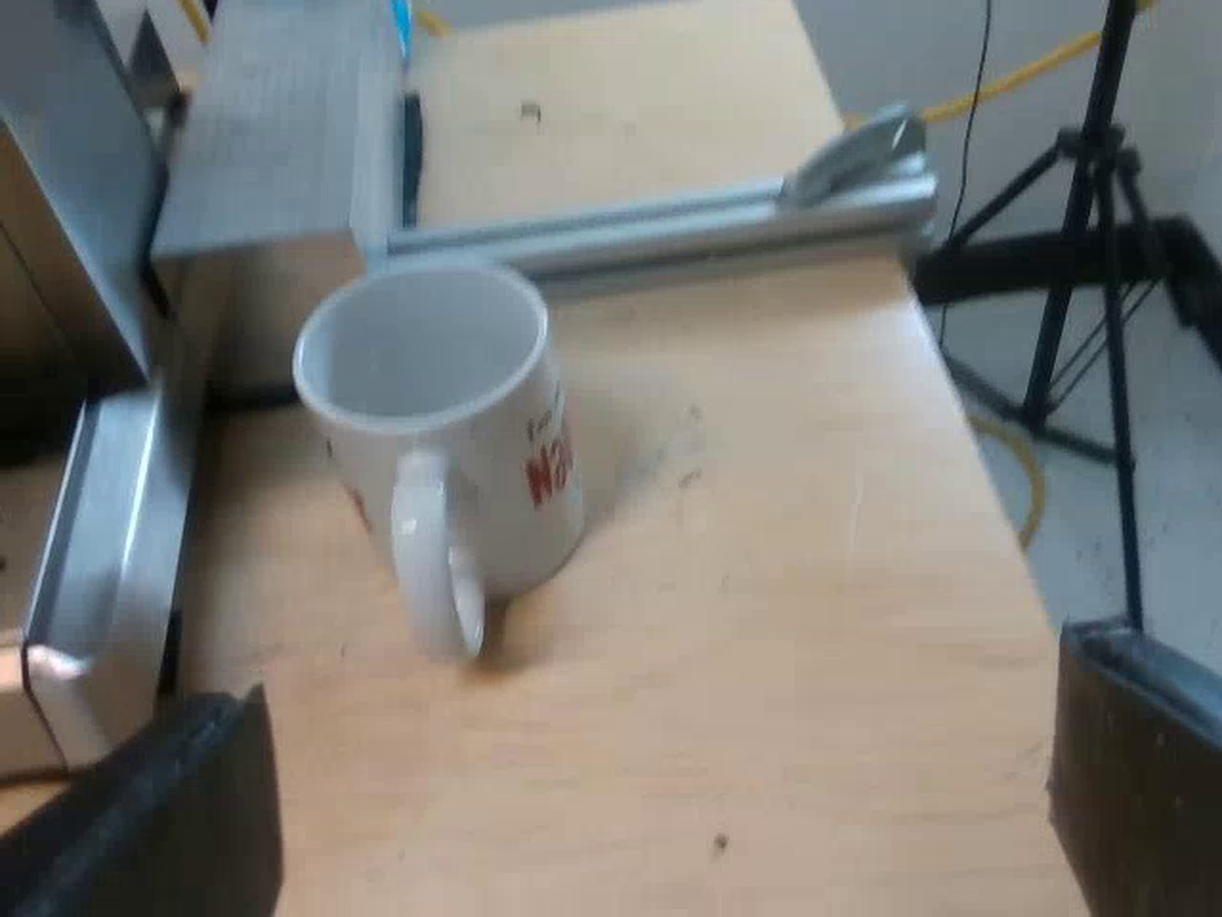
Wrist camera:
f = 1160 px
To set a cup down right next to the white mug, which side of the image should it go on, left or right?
Left
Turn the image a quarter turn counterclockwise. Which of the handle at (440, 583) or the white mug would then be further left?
The white mug
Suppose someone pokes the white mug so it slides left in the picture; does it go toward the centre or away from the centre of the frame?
Away from the centre
